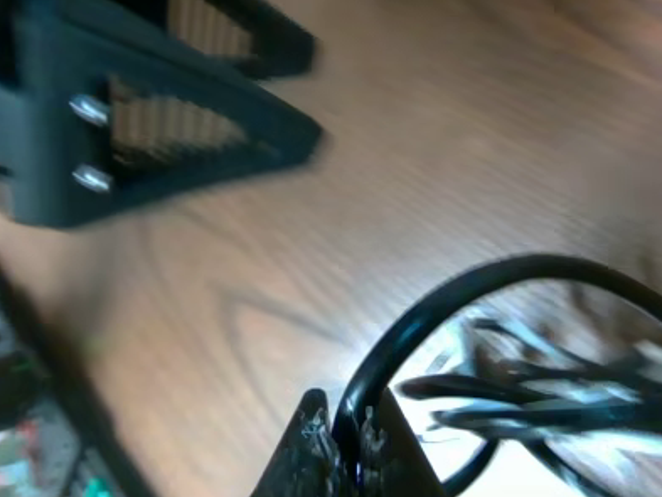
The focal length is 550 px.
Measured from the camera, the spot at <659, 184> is 21.9 centimetres away.
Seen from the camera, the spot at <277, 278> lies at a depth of 33.9 centimetres.
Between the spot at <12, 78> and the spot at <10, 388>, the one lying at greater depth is the spot at <10, 388>.
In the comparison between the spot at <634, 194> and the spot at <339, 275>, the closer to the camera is the spot at <634, 194>.
